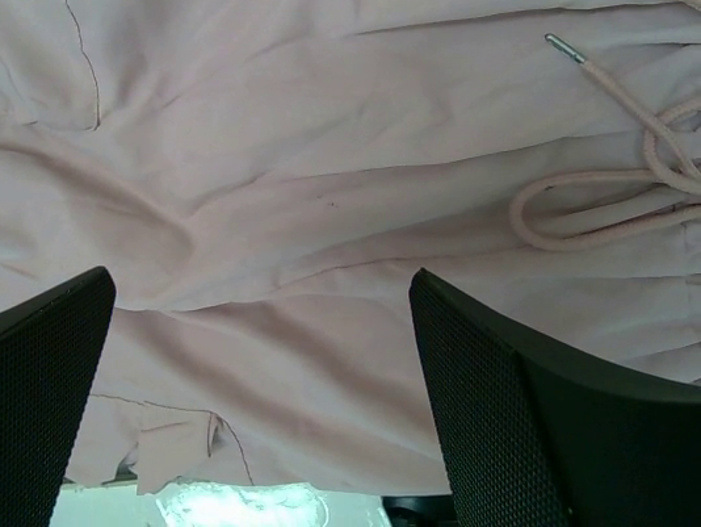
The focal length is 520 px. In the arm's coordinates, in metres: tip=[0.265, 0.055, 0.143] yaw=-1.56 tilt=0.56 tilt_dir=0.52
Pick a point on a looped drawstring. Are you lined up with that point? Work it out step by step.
Looped drawstring: at (595, 178)
Spot straight below the gripper: (341, 161)
Error right in the image ≈ 0.112 m
Error up in the image ≈ 0.004 m
Image right, in the arm's axes = (cos(yaw), sin(yaw)) = (cos(-1.56), sin(-1.56)) = (0.011, -1.000)
Image up, in the arm's axes = (-sin(yaw), cos(yaw)) = (1.000, 0.011)
Move = error right × image right + error up × image up = 0.112 × (0.011, -1.000) + 0.004 × (1.000, 0.011) = (0.005, -0.112) m
Goal = tip + move = (0.265, 0.055) + (0.005, -0.112) = (0.270, -0.057) m
Length of the move = √(0.005² + (-0.112)²) = 0.112 m
Lined up (within 0.02 m)? 0.112 ≥ 0.02, so no
